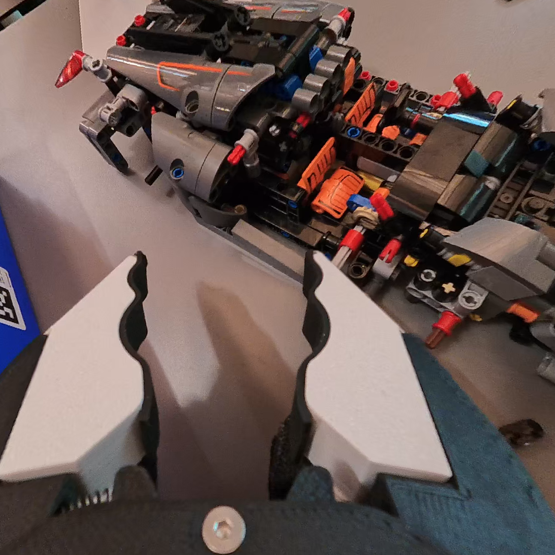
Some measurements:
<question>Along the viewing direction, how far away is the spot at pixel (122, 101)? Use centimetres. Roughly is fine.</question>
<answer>17 cm</answer>
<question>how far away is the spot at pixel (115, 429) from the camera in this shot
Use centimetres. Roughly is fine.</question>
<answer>6 cm</answer>
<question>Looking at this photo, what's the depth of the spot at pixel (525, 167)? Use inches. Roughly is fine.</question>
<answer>6 in</answer>
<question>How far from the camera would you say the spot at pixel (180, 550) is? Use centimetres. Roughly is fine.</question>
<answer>4 cm</answer>
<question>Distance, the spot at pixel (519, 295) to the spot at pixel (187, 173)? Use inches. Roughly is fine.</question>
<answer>5 in</answer>
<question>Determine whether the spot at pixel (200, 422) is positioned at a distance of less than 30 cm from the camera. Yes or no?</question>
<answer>yes</answer>
